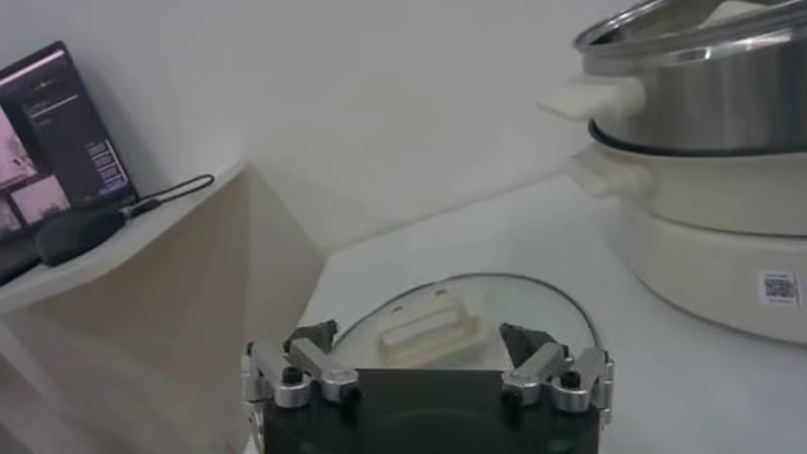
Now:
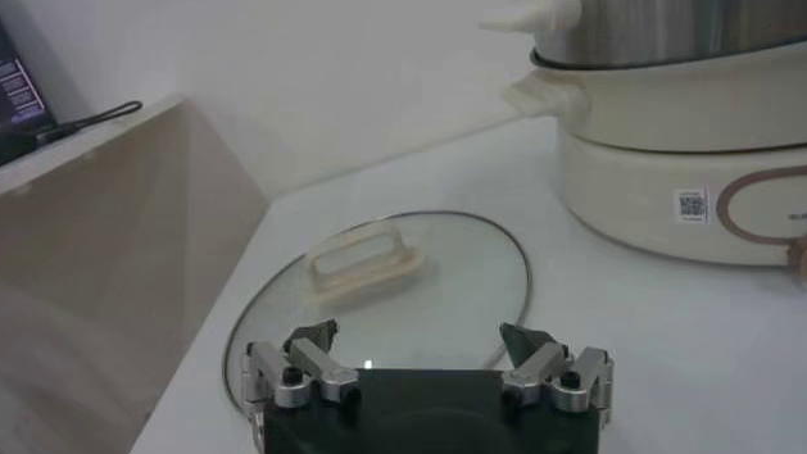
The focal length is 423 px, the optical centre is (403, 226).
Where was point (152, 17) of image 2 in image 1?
[220, 94]
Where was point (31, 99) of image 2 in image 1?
[116, 173]
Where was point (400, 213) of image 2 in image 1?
[459, 274]
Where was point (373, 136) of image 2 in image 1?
[426, 191]
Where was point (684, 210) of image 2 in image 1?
[770, 292]
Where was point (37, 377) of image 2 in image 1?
[112, 423]
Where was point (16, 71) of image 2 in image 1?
[105, 149]
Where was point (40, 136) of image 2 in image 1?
[126, 211]
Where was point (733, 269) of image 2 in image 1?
out of view
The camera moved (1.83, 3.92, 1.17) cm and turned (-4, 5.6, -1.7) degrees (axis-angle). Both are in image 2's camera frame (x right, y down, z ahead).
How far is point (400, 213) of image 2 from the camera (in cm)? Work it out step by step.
In image 1: (459, 274)
Lens distortion: small
Without the rotation = (459, 274) rotated by (4, -5.6, 1.7) degrees = (416, 245)
Shift in y = 245 - 213 = 32 px
Pixels from centre = 245 - 226 = 19 px
Depth = (focal length × move down - pixels from centre × move ahead) / shift = (423 × 3.92 - 19 × 1.17) / 32 = (1658.16 - 22.23) / 32 = 1635.93 / 32 = 51.1 cm
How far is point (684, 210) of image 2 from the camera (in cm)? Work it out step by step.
In image 1: (770, 292)
Lens distortion: small
Without the rotation = (770, 292) rotated by (4, -5.6, 1.7) degrees = (699, 268)
Shift in y = 268 - 210 = 58 px
Pixels from centre = 268 - 226 = 42 px
Depth = (focal length × move down - pixels from centre × move ahead) / shift = (423 × 3.92 - 42 × 1.17) / 58 = (1658.16 - 49.14) / 58 = 1609.02 / 58 = 27.7 cm
